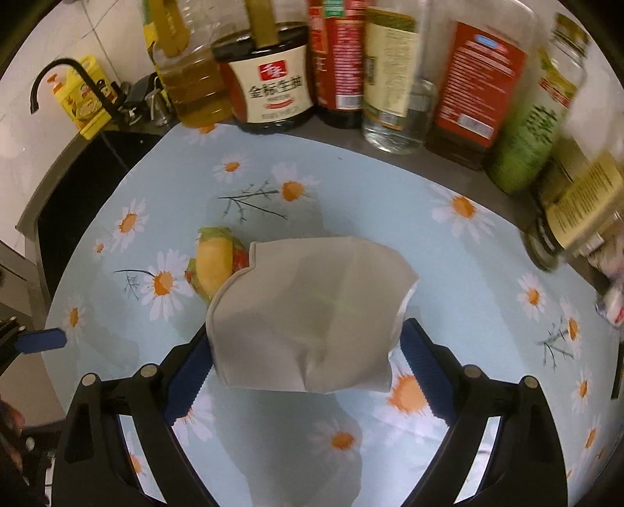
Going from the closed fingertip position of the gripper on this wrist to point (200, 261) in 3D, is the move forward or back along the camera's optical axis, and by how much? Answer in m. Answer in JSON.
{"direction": "forward", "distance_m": 0.023}

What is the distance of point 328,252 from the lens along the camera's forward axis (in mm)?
101

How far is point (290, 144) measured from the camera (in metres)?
0.224

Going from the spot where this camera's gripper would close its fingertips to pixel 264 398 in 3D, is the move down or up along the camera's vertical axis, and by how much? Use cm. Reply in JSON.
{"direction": "down", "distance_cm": 5.2}

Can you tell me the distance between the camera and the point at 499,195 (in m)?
0.176

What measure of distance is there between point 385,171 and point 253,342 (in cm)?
17.8

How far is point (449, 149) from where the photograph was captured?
0.616 feet

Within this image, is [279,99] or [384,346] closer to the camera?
[384,346]

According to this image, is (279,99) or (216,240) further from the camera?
(279,99)

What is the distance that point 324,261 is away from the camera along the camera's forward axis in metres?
0.100

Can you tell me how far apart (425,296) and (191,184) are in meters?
0.236

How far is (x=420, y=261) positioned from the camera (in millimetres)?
159

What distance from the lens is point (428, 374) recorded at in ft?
0.252

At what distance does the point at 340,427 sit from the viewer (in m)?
0.120

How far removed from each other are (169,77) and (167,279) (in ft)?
0.827

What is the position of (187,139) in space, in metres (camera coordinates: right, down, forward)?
(-0.161, -0.157, 0.257)

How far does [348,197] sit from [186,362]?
0.162 m

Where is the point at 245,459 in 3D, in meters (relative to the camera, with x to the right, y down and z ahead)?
(-0.043, 0.134, 0.113)

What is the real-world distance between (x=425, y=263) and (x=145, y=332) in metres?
0.225

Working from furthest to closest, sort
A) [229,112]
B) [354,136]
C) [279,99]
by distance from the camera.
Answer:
[229,112] → [354,136] → [279,99]

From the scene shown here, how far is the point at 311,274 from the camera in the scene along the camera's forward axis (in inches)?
3.91

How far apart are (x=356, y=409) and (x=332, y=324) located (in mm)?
76

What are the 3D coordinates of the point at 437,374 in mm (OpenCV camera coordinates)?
(47, 42, 71)

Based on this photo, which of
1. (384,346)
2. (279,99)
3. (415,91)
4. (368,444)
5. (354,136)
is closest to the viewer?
(384,346)

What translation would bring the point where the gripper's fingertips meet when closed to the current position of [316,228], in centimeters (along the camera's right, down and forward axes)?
(0.4, -5.9, 5.0)

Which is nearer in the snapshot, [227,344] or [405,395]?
[227,344]

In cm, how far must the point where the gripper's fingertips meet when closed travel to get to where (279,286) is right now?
4.1
